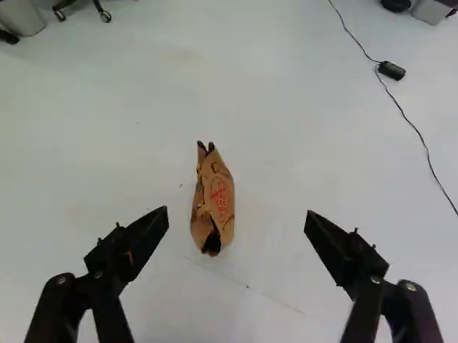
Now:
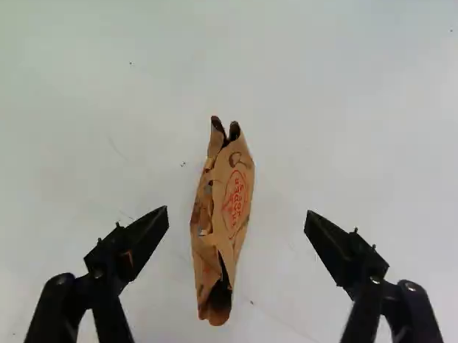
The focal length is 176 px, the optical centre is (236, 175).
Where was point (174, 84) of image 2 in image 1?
[169, 132]
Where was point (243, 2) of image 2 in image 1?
[212, 77]
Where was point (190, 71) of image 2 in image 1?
[180, 123]
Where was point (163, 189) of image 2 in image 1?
[167, 206]
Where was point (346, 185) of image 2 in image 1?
[303, 184]
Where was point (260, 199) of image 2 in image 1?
[242, 203]
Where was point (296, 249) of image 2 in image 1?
[275, 237]
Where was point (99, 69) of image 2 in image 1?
[114, 129]
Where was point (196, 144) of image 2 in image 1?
[189, 170]
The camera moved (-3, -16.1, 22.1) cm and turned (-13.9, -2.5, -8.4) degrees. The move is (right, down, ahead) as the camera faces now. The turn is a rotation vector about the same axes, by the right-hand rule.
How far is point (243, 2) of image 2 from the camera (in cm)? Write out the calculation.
In image 1: (212, 77)
Lens distortion: small
Without the rotation = (212, 77) rotated by (13.9, 2.5, 8.4) degrees = (237, 9)
Disparity in y = 9 − 2 = 7 px, too small to triangulate
Estimated depth ≈ 79.7 cm
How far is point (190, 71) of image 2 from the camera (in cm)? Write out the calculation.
In image 1: (180, 123)
Lens distortion: small
Without the rotation = (180, 123) rotated by (13.9, 2.5, 8.4) degrees = (195, 65)
Disparity in y = 65 − 71 = -6 px, too small to triangulate
Estimated depth ≈ 73.2 cm
